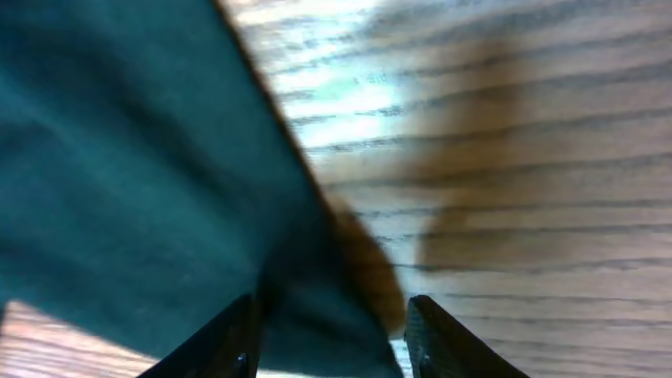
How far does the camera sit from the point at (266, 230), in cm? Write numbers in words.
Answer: eleven centimetres
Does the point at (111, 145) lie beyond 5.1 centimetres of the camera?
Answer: yes
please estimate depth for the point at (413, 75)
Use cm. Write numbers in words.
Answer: nine centimetres
